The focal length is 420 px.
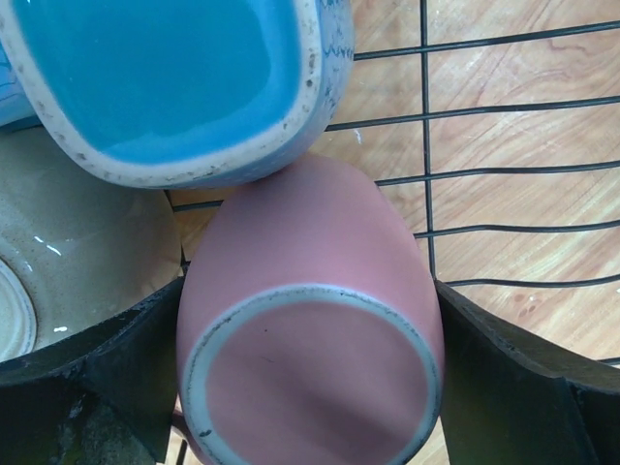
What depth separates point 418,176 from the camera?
0.617ft

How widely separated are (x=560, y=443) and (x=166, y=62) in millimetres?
89

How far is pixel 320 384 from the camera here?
0.09m

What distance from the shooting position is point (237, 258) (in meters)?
0.09

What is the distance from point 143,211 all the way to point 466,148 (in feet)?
0.49

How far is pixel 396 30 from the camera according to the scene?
0.18 metres

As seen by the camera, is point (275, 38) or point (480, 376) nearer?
point (275, 38)

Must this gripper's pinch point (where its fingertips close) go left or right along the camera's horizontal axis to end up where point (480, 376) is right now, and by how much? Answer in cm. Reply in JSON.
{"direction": "right", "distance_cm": 4.0}

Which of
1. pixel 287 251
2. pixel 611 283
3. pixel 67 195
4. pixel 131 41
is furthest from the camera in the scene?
pixel 611 283

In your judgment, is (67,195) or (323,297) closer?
(323,297)

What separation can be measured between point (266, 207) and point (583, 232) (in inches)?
7.53

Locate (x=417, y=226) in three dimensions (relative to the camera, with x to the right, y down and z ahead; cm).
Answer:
(5.5, -0.3, 21.5)

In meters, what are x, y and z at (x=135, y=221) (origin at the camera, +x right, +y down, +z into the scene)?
(-0.066, -0.004, 0.159)

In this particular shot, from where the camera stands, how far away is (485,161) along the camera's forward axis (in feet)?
0.67

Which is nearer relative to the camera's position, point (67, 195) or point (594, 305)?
point (67, 195)

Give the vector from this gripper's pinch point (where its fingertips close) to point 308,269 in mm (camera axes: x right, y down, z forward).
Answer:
(0, -11, -65)

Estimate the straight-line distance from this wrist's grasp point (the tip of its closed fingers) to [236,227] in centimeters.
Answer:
5.2

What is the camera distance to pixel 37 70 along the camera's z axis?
0.220 ft

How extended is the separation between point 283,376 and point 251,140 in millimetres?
47

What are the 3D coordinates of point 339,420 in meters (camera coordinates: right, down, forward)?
(0.006, 0.040, 0.089)

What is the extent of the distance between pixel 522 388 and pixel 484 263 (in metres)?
0.16

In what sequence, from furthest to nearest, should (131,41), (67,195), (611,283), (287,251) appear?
(611,283)
(67,195)
(287,251)
(131,41)

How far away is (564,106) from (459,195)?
0.06 meters

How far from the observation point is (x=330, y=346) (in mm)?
84

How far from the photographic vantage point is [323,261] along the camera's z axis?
8.7 cm

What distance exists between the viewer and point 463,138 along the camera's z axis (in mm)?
200

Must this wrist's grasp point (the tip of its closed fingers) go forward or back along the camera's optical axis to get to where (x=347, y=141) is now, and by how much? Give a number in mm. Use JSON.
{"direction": "forward", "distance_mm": 50}
